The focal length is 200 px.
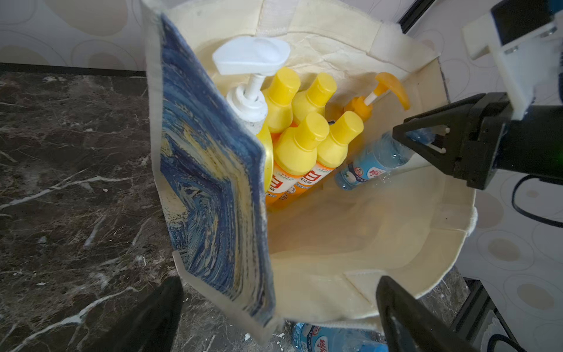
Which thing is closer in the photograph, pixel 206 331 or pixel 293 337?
pixel 206 331

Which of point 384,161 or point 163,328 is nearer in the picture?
point 163,328

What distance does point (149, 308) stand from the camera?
0.073 m

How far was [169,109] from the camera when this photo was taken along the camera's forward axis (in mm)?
121

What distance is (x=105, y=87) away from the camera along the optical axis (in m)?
0.364

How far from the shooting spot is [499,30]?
163 mm

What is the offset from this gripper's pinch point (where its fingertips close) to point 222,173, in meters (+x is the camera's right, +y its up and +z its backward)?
(-0.036, 0.052, -0.030)

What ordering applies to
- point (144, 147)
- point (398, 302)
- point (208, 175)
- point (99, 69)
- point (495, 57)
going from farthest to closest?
1. point (99, 69)
2. point (144, 147)
3. point (495, 57)
4. point (208, 175)
5. point (398, 302)

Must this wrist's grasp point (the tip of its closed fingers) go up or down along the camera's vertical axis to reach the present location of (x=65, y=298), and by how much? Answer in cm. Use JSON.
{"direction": "down", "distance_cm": 8.9}

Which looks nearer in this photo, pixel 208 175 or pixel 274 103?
pixel 208 175

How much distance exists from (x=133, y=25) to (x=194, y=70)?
0.418 metres

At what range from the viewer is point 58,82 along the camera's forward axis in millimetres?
334

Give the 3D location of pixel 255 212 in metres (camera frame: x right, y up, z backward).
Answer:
(-0.011, -0.017, -0.095)

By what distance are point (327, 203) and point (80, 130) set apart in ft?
1.425

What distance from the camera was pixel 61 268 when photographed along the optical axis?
0.810 feet

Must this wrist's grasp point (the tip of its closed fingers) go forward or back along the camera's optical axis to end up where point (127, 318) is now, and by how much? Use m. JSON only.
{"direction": "back", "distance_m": 0.026}

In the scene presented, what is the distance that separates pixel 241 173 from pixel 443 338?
0.097 meters

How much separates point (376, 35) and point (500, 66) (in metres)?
0.114

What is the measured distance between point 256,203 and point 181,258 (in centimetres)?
26.0

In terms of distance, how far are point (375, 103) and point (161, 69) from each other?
0.301 m

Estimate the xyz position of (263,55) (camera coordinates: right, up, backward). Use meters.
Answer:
(-0.009, 0.069, -0.120)

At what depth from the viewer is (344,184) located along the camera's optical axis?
1.190 feet

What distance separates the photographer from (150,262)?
0.937 ft

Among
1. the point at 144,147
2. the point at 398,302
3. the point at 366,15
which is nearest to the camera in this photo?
the point at 398,302

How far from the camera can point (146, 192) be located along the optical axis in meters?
0.320

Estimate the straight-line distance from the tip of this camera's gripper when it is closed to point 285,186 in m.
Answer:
0.153

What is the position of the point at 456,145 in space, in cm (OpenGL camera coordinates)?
(18.4, 2.9, -20.4)
